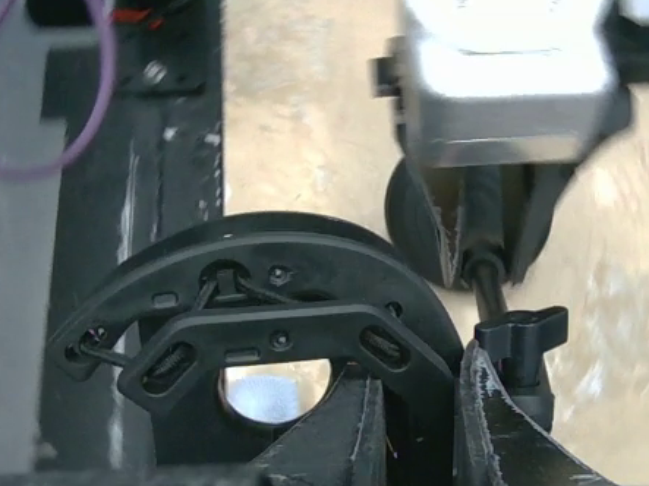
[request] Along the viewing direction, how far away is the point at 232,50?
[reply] 52.9 centimetres
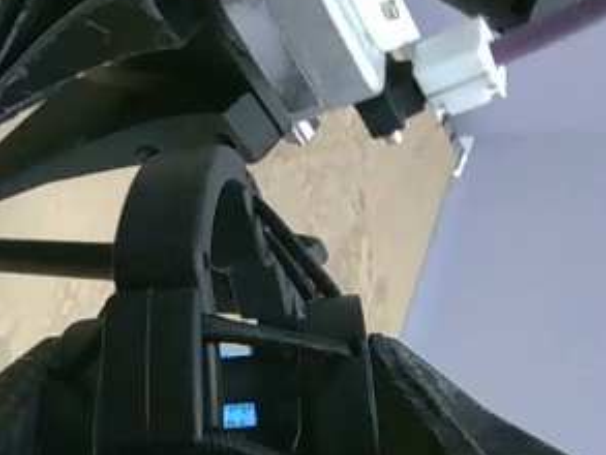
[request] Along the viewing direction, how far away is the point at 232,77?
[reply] 26.4 centimetres
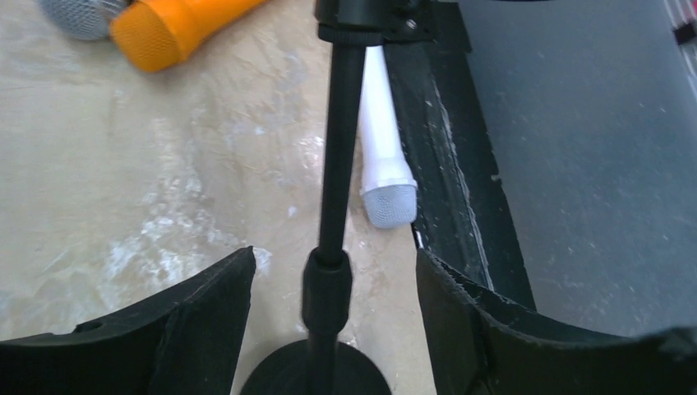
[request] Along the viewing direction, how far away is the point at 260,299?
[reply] 28.1 centimetres
